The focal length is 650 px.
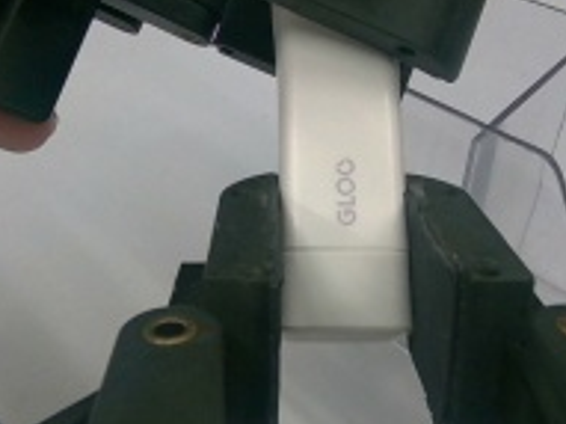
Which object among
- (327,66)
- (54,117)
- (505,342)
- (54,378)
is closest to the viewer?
(505,342)

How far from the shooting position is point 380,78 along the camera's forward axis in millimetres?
95

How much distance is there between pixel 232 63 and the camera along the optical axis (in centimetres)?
35.6

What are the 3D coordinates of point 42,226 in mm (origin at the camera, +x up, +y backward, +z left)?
(-6, -274, 102)

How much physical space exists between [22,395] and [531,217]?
17.2 cm

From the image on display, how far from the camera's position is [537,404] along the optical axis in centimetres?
6.7

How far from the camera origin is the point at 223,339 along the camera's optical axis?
0.069 metres

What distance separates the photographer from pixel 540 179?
14.4 centimetres

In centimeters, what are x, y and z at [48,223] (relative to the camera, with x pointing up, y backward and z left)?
(-0.5, -27.4, 10.0)

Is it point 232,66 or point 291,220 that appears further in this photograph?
point 232,66

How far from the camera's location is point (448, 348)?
7.6cm

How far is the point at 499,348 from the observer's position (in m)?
0.074

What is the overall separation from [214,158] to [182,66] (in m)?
0.082

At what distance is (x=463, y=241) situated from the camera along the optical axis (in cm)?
8.1

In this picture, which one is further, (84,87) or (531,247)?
(84,87)

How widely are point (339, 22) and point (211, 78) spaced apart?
0.258 metres

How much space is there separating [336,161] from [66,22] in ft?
0.247
